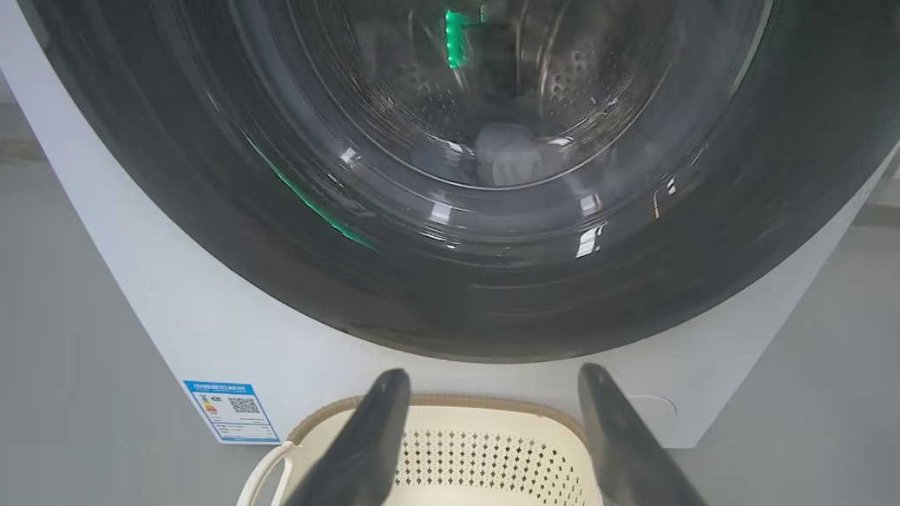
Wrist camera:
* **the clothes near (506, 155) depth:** 30.7 cm
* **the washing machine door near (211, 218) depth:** 26.2 cm
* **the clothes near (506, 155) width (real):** 4.4 cm
